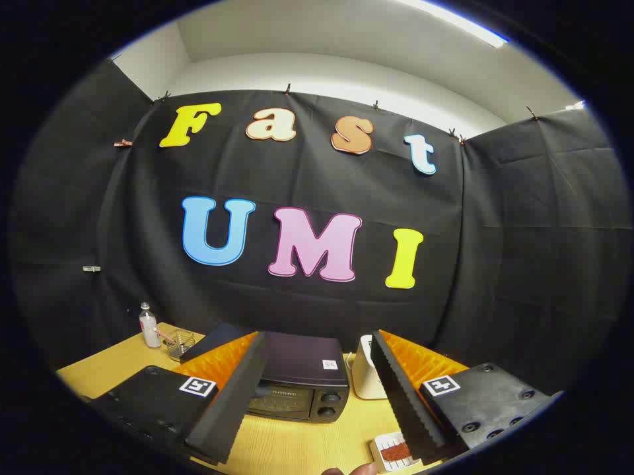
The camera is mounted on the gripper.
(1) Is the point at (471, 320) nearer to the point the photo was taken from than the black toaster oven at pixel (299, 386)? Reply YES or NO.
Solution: NO
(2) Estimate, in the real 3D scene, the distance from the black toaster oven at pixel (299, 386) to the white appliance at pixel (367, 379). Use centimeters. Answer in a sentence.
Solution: Measured in 3D, the distance from the black toaster oven at pixel (299, 386) to the white appliance at pixel (367, 379) is 23.2 cm.
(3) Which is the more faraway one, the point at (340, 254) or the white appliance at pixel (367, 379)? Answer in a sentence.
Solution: In this photo, of the point at (340, 254) and the white appliance at pixel (367, 379), the more distant one is the point at (340, 254).
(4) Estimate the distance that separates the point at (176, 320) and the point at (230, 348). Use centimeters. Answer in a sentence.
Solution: The Euclidean distance from the point at (176, 320) to the point at (230, 348) measures 92.8 cm.
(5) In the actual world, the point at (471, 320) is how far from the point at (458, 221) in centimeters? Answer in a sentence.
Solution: Measured in 3D, the distance from the point at (471, 320) to the point at (458, 221) is 61.0 cm.
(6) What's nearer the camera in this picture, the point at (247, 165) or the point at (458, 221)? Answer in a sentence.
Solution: Between the point at (458, 221) and the point at (247, 165), the nearer to the camera turns out to be the point at (247, 165).
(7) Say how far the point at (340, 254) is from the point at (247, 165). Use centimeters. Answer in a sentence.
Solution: The point at (340, 254) and the point at (247, 165) are 59.1 cm apart.
